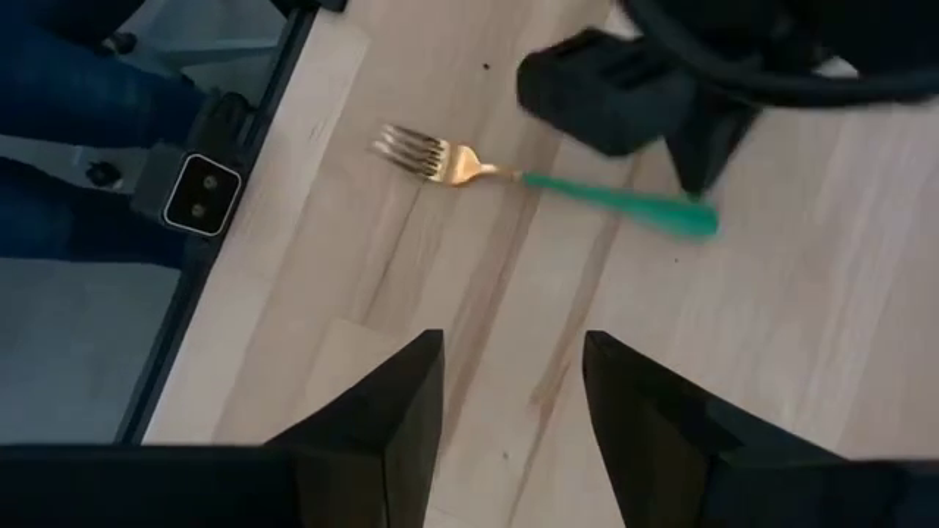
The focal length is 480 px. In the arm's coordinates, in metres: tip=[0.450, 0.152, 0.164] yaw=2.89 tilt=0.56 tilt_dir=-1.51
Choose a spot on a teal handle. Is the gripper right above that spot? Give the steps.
Teal handle: pixel (685, 219)
Where the gripper would land: (546, 347)
Gap right in the image ≈ 0.079 m
Gap up in the image ≈ 0.072 m
Image right, in the arm's axes = (cos(yaw), sin(yaw)) = (cos(2.89), sin(2.89)) = (-0.969, 0.249)
Image up, in the arm's axes = (-sin(yaw), cos(yaw)) = (-0.249, -0.969)
Move = gap right × image right + gap up × image up = 0.079 × (-0.969, 0.249) + 0.072 × (-0.249, -0.969) = (-0.094, -0.050) m
Target = tip + move = (0.450, 0.152) + (-0.094, -0.050) = (0.356, 0.102) m
Length of the move = √((-0.094)² + (-0.050)²) = 0.106 m
Lined up (within 0.02 m)? 0.106 ≥ 0.02, so no
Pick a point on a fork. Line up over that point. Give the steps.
Fork: pixel (437, 160)
Where the gripper would land: (546, 347)
Gap right in the image ≈ -0.063 m
Gap up in the image ≈ 0.114 m
Image right, in the arm's axes = (cos(yaw), sin(yaw)) = (cos(2.89), sin(2.89)) = (-0.969, 0.249)
Image up, in the arm's axes = (-sin(yaw), cos(yaw)) = (-0.249, -0.969)
Move = gap right × image right + gap up × image up = -0.063 × (-0.969, 0.249) + 0.114 × (-0.249, -0.969) = (0.033, -0.126) m
Target = tip + move = (0.450, 0.152) + (0.033, -0.126) = (0.483, 0.026) m
Length of the move = √(0.033² + (-0.126)²) = 0.130 m
Lined up to begin with (within 0.02 m)? 0.130 ≥ 0.02, so no
